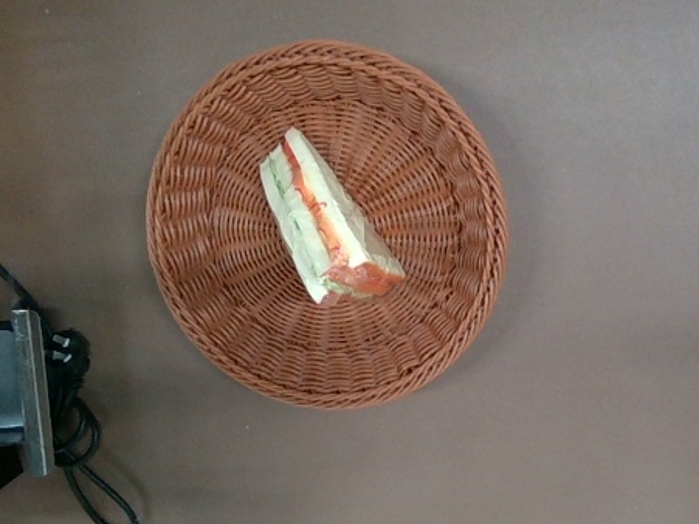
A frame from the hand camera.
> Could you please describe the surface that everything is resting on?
Everything rests on a plain, smooth, grey-brown surface.
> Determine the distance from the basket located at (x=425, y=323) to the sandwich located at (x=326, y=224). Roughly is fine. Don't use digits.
one hundred forty-five millimetres
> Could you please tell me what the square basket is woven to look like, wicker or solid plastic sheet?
Wicker, but it's round, not square.
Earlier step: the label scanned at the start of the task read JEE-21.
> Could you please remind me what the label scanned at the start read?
JEE-21
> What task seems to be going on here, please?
Possibly picking or placing food.
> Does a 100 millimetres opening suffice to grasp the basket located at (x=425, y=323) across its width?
nope
